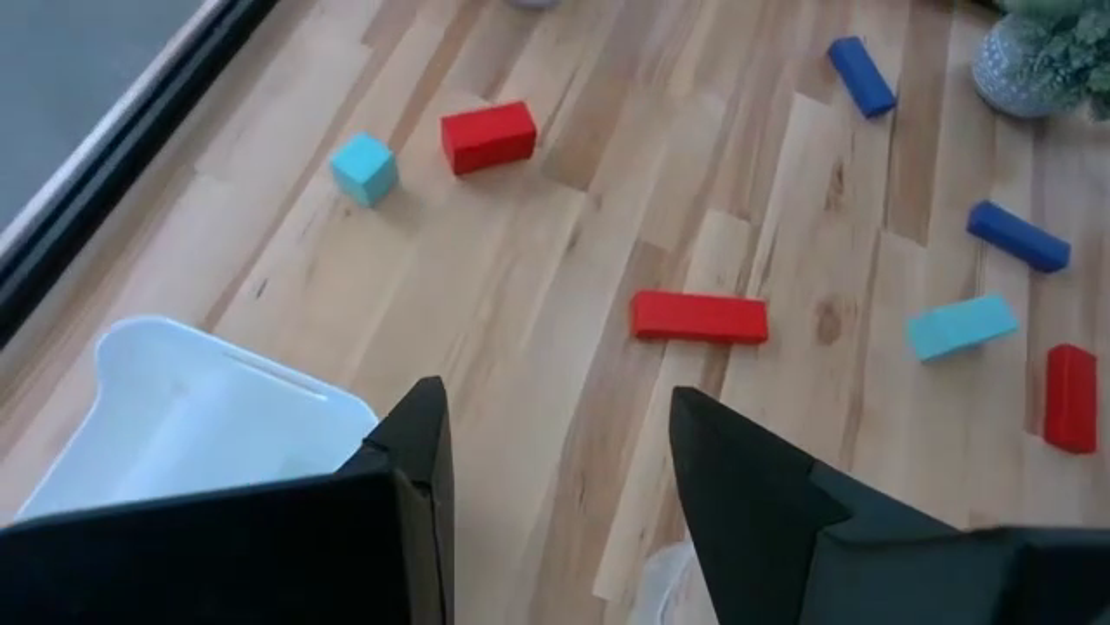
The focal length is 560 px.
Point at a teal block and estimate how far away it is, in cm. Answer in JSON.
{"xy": [365, 164], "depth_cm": 35.6}
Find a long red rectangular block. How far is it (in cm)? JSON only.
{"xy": [1072, 375], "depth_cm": 40.1}
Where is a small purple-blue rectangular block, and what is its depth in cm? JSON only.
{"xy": [850, 58], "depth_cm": 48.0}
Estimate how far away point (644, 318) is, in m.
0.366
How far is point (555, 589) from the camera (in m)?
0.315
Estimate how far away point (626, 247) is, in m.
0.397
